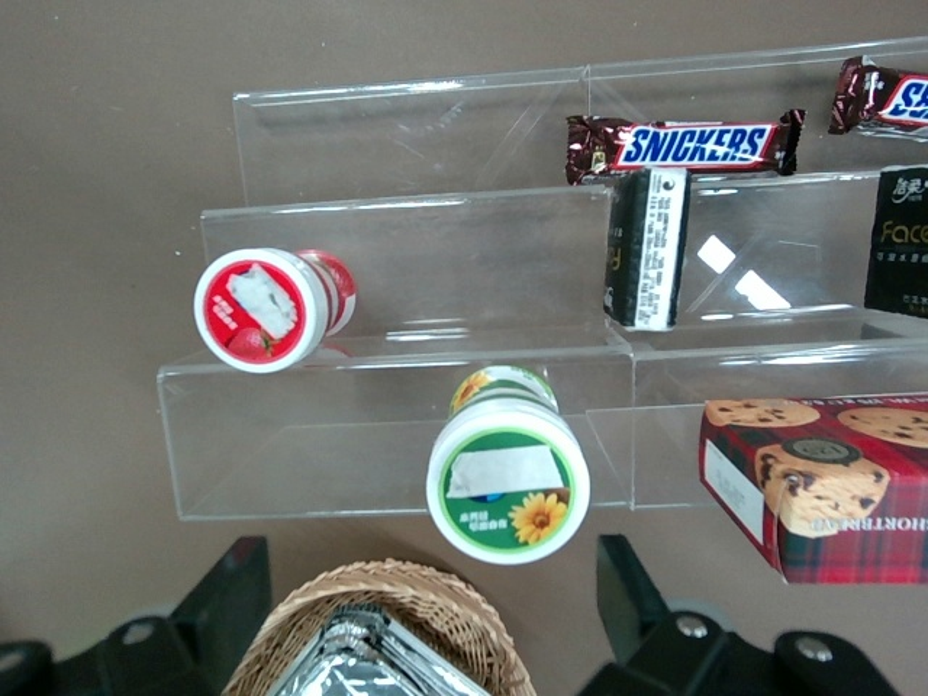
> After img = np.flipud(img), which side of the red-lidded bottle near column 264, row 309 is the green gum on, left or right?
Right.
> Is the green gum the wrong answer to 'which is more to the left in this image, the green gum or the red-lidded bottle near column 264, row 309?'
Yes.
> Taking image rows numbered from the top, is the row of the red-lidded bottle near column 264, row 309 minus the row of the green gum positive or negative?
Negative.
